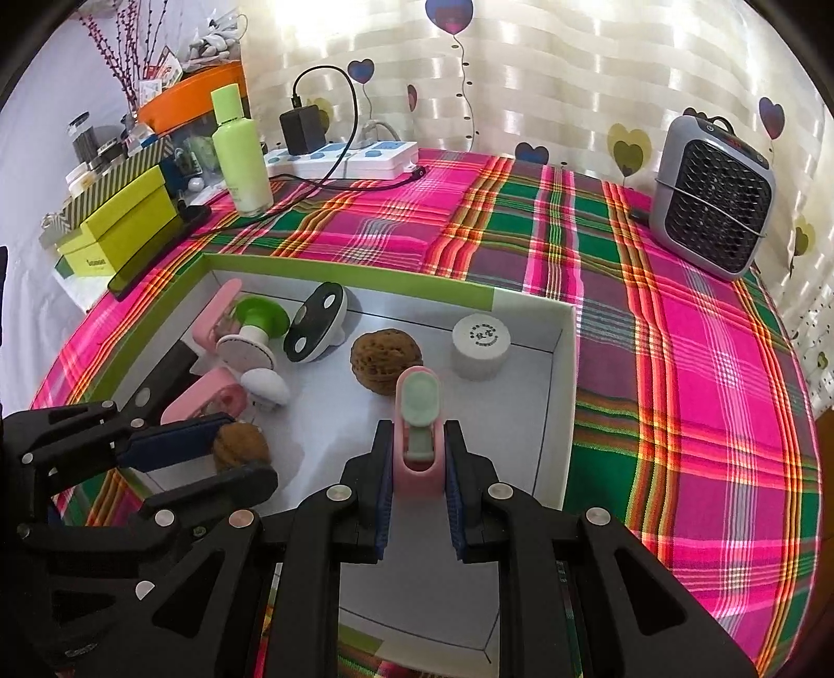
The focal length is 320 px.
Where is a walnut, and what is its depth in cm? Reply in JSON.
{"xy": [380, 356], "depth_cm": 13.2}
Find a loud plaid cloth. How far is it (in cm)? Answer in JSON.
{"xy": [546, 229], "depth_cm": 23.2}
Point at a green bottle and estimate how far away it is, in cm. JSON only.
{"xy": [235, 137], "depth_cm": 22.7}
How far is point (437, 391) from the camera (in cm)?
11.7
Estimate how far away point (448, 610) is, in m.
0.089
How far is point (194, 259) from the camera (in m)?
0.256
